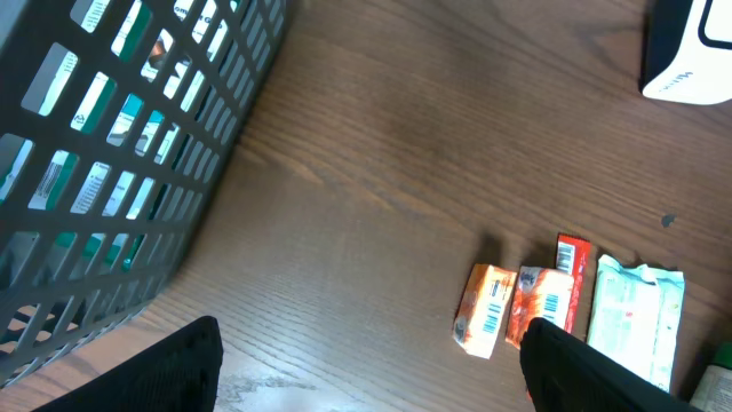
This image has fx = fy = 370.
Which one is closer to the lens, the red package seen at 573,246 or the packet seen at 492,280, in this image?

The packet.

